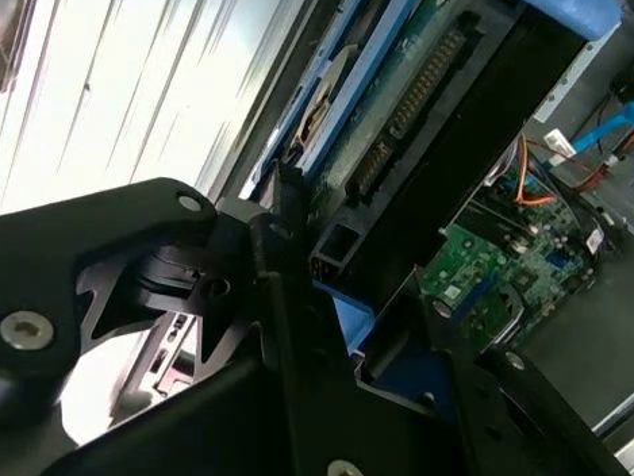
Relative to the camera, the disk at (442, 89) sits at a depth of 0.112 meters.
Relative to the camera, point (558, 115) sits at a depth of 0.466 meters.
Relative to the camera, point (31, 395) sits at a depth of 0.061 meters.
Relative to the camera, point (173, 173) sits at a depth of 0.491 meters.
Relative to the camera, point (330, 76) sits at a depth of 0.181 meters.
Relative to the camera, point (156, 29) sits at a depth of 0.431 meters.
